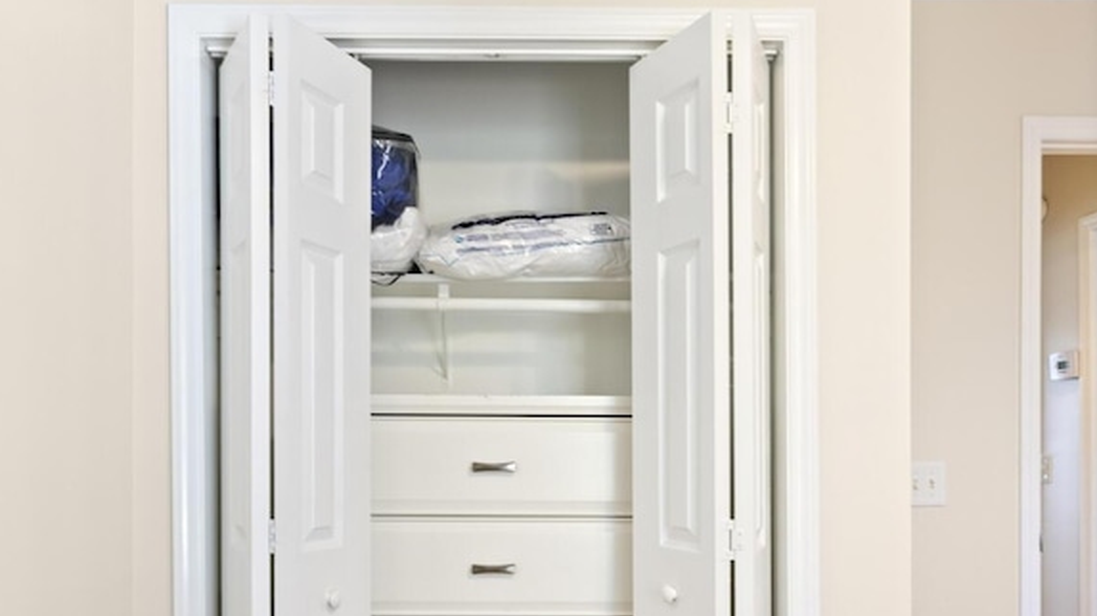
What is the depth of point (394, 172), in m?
2.787
